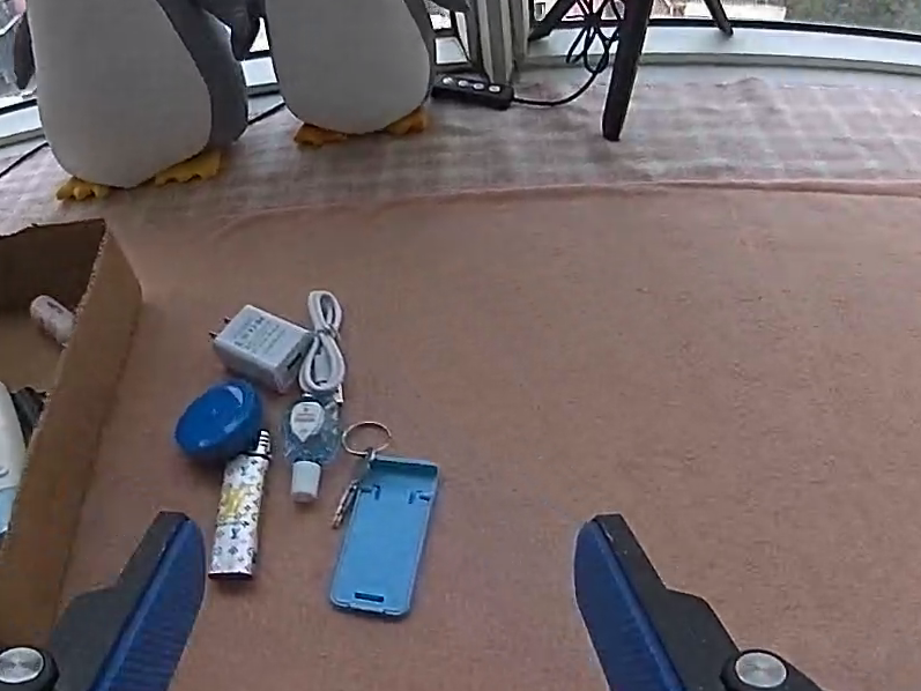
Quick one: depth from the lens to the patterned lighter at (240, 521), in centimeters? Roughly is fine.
Approx. 33 centimeters.
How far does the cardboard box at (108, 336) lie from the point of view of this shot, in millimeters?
Approx. 401 millimeters.
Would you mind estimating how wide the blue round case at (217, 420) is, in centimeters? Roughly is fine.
Approx. 5 centimeters.
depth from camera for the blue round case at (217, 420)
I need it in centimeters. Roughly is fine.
Approx. 36 centimeters.
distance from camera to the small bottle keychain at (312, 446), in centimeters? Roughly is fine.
Approx. 35 centimeters.
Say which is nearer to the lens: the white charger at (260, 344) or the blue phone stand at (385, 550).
The blue phone stand.
